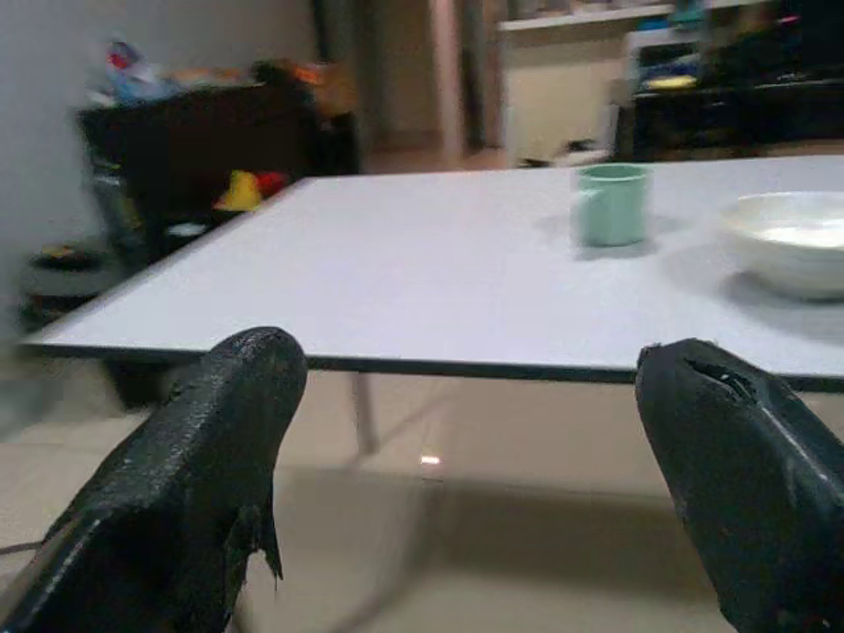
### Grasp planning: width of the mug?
7.0cm.

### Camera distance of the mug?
55.3cm.

